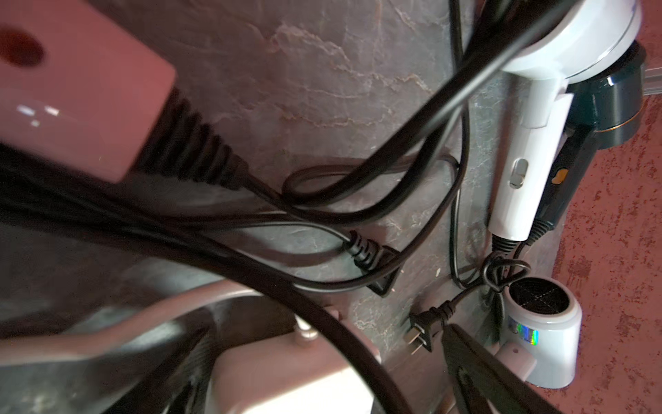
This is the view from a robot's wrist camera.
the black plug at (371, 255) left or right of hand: right
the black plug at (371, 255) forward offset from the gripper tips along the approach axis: 3.9 cm
